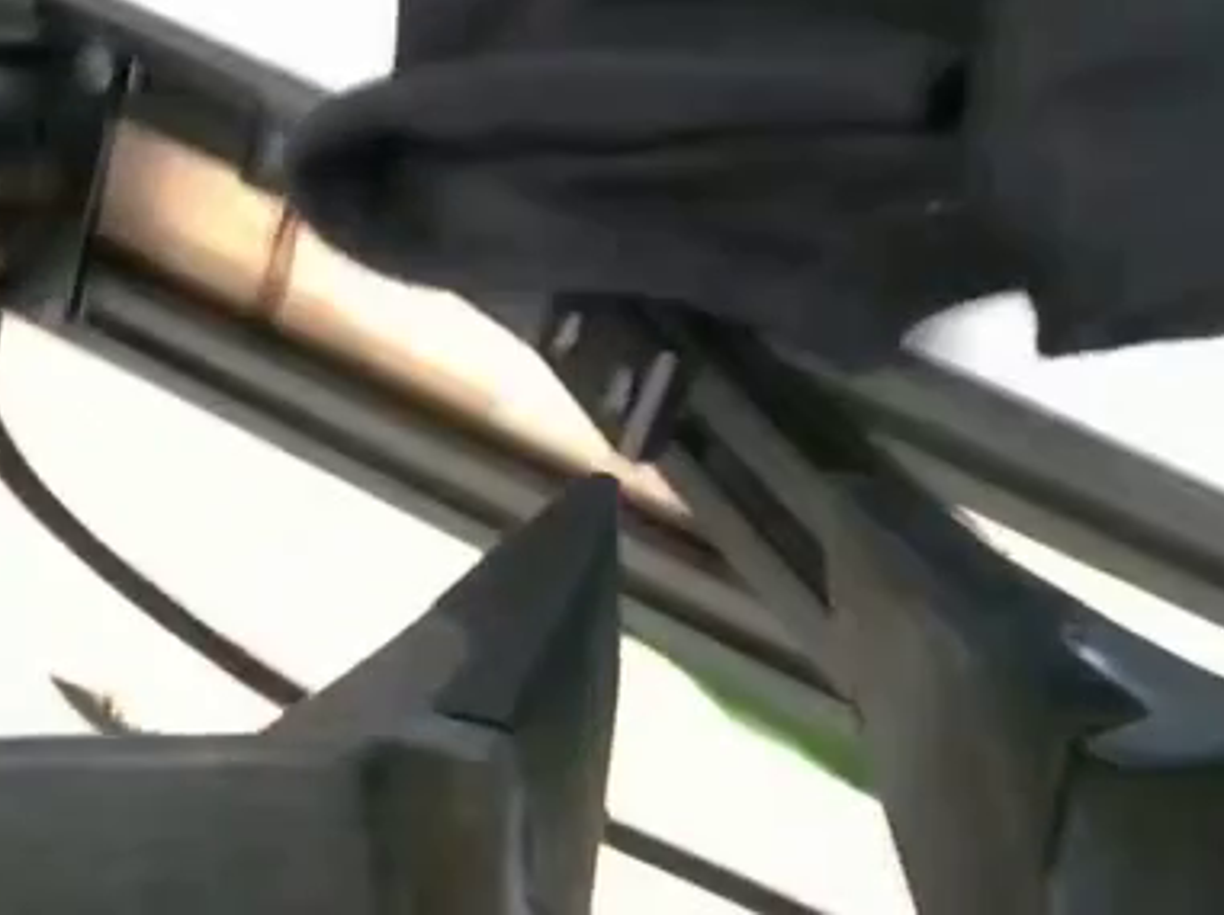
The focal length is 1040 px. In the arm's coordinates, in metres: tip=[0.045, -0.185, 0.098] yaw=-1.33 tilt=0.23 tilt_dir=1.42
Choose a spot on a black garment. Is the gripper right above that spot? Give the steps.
Black garment: pixel (1148, 36)
Spot straight below the gripper: (789, 311)
Error right in the image ~ 0.061 m
Error up in the image ~ 0.053 m
Image right, in the arm's axes = (cos(yaw), sin(yaw)) = (cos(-1.33), sin(-1.33)) = (0.238, -0.971)
Image up, in the arm's axes = (-sin(yaw), cos(yaw)) = (0.971, 0.238)
Move = error right * image right + error up * image up = 0.061 * (0.238, -0.971) + 0.053 * (0.971, 0.238) = (0.066, -0.047) m
New position = tip + move = (0.045, -0.185) + (0.066, -0.047) = (0.111, -0.232) m
Length of the move = sqrt(0.066**2 + (-0.047)**2) = 0.081 m
Lined up (within 0.02 m)? 0.081 >= 0.02, so no
